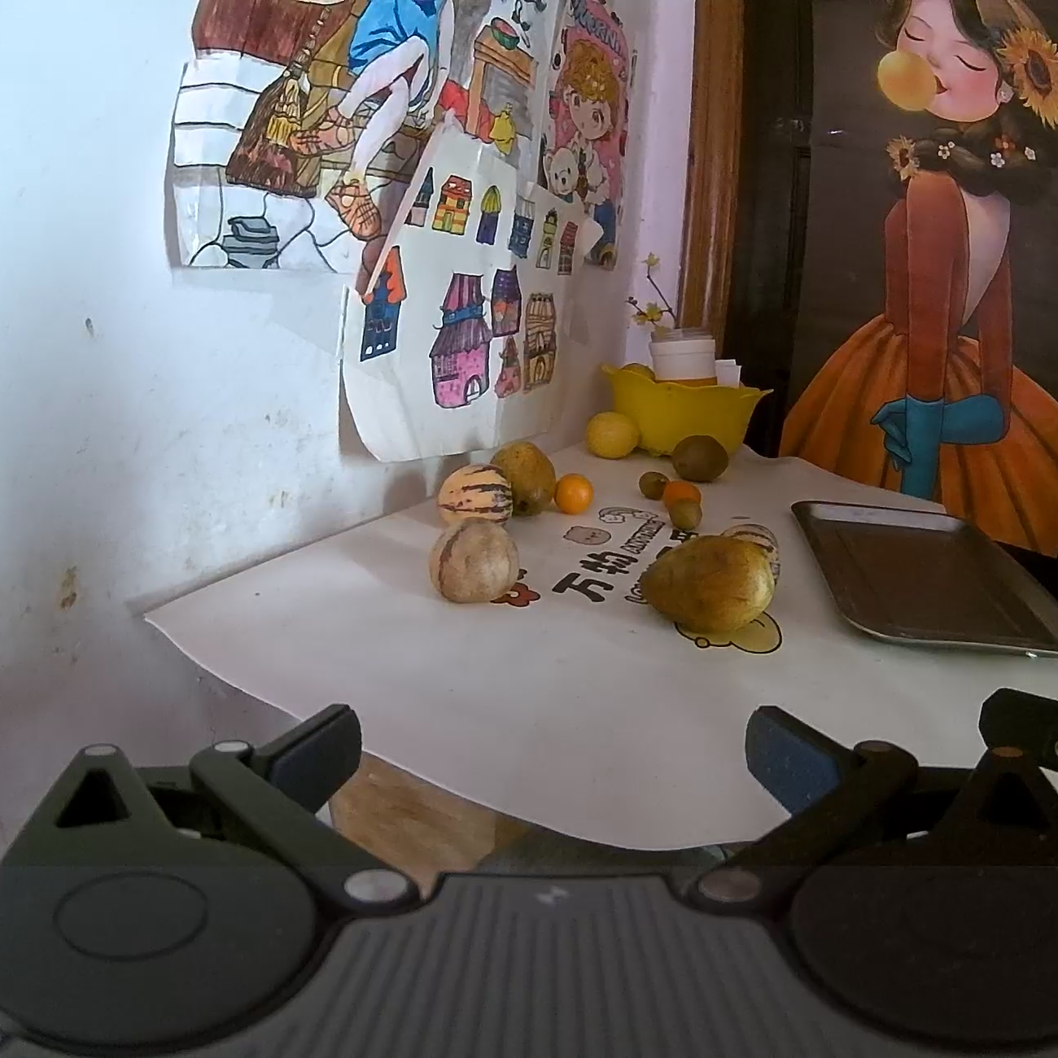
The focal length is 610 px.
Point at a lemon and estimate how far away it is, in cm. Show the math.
Position in the image: (613, 435)
Edges: (586, 435), (639, 435)
Span in the image = 639 − 586 = 53 px
True span ≈ 6.2 cm
Depth = focal length × true span / span in the image = 610 × 6.2 / 53 = 71.4 cm
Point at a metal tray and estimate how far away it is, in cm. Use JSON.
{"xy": [907, 574], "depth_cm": 43.0}
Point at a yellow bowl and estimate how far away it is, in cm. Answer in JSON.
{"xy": [667, 413], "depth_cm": 68.3}
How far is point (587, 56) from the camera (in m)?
0.51
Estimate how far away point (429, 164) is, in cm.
32.9
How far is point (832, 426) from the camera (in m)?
0.96
